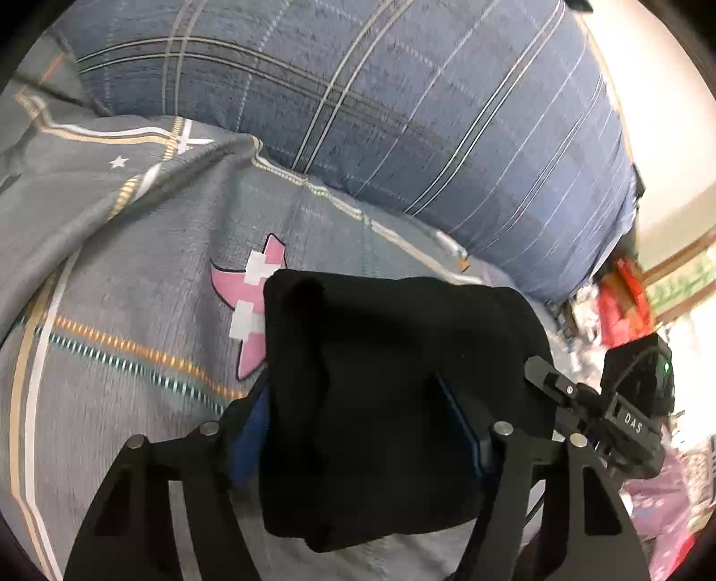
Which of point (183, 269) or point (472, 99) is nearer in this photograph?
point (183, 269)

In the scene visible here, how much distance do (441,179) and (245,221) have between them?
203 millimetres

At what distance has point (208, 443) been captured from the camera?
64 mm

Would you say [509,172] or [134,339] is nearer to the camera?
[134,339]

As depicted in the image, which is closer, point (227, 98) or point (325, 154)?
point (227, 98)

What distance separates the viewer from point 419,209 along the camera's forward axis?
29.9 centimetres

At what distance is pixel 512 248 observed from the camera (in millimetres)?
380

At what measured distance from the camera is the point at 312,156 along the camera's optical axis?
22.2 centimetres

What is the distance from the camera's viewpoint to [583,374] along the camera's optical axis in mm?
518

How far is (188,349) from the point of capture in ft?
0.394

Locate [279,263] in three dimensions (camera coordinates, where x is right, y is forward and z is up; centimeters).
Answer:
(-5.5, 18.8, 2.5)

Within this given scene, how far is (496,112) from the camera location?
210 mm

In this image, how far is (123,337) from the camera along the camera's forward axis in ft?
0.332

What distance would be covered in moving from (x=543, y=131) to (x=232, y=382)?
400 millimetres

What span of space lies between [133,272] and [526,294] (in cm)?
64.1

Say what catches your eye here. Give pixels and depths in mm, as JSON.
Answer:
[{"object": "blue plaid pillow", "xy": [403, 112], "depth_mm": 200}, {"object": "grey patterned bedspread", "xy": [134, 277], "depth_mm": 118}, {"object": "black pants", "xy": [381, 380], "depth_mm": 123}]

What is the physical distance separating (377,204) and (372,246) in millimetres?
56

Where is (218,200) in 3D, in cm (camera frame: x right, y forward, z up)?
(-10.1, 17.2, 7.1)
